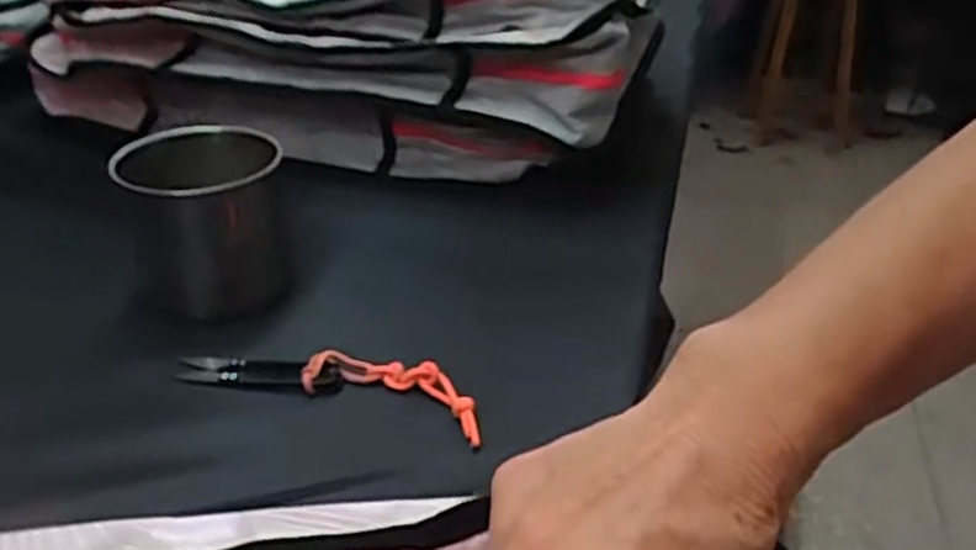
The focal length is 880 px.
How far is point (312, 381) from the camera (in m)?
0.484
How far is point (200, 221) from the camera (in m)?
0.532
